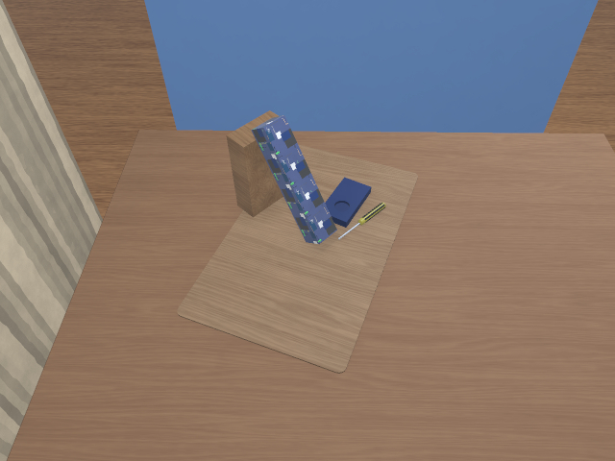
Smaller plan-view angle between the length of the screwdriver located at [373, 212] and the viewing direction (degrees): 47
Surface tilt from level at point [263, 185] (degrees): 90
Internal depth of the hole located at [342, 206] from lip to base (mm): 5
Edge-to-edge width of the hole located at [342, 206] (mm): 28
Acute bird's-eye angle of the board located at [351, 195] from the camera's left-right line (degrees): 60
